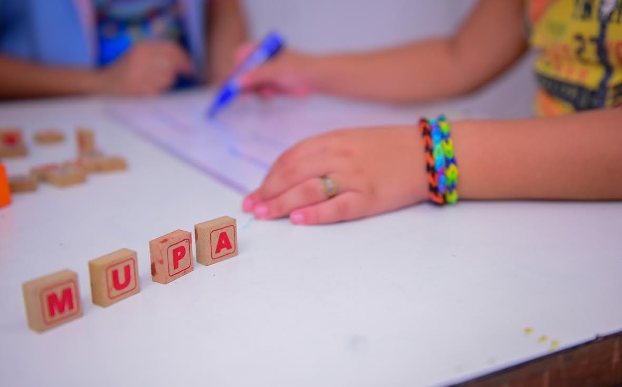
[request] How far should the jaws open to grab the wooden letter block at (x=51, y=300)?
[reply] Approximately 29 mm.
[request] So how long's the rainbow loom bracelet at (x=439, y=161)?
[reply] Approximately 51 mm.
[request] What's the camera depth reading for the wooden letter block at (x=51, y=300)?
[reply] Approximately 394 mm.
